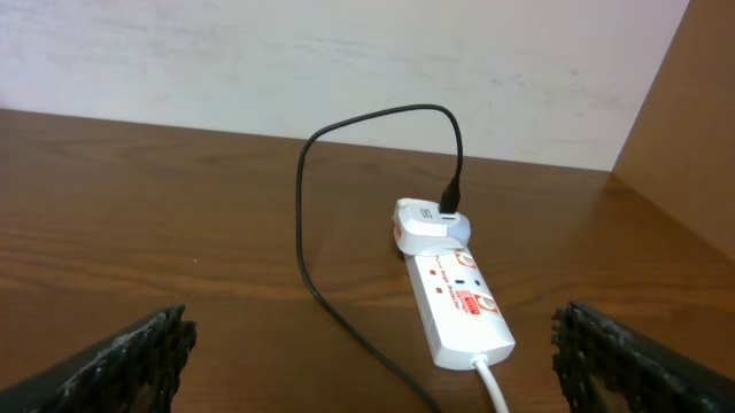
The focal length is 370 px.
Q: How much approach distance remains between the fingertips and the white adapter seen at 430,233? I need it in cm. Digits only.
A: 24.0
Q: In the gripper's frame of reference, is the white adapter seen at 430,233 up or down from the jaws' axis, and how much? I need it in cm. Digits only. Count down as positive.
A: 10.1
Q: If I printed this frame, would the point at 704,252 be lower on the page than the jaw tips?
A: no
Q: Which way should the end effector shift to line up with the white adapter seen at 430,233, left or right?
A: right
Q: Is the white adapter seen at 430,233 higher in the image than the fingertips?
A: yes
